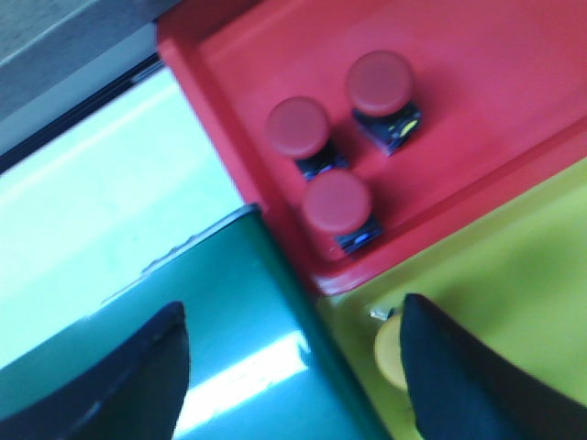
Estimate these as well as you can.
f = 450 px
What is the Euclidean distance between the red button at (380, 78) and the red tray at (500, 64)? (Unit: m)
Approximately 0.116 meters.

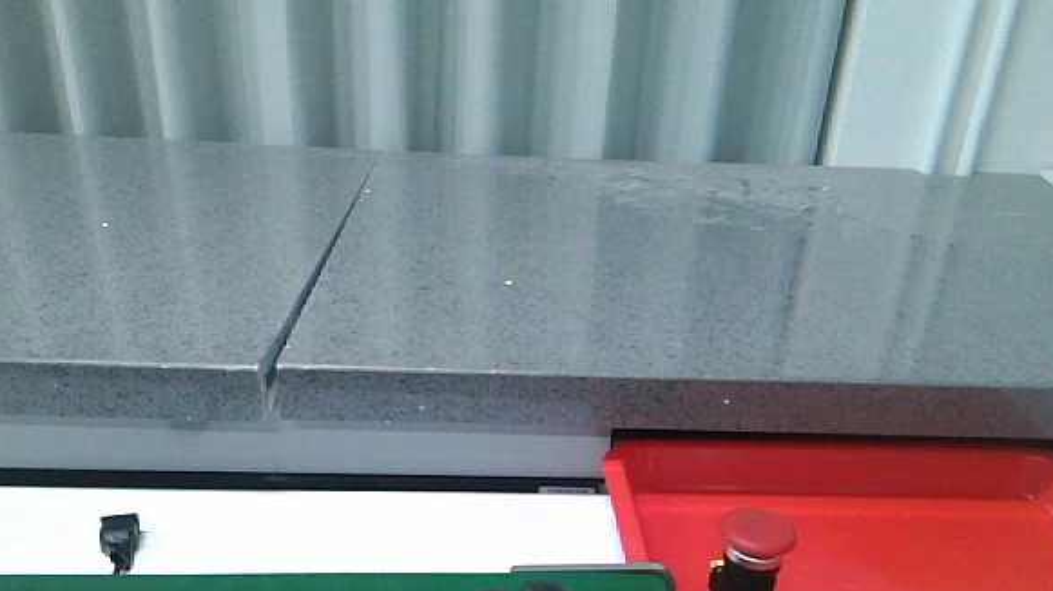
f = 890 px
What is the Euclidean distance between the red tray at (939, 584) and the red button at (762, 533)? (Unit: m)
Approximately 0.163 meters.

